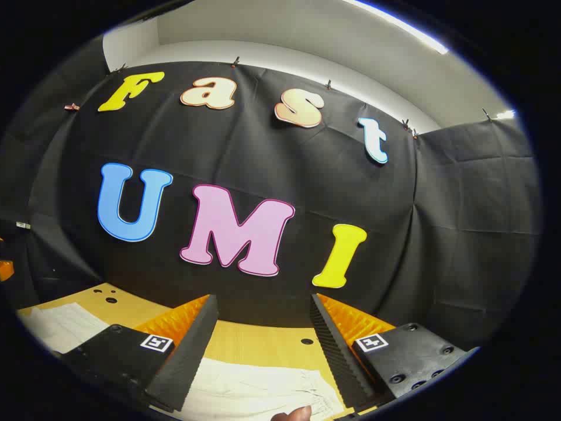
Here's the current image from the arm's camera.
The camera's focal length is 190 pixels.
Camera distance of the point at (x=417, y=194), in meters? 0.828
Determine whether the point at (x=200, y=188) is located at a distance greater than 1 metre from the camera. no
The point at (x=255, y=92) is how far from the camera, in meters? 0.689
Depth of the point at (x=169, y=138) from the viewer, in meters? 0.578
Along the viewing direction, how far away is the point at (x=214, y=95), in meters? 0.632
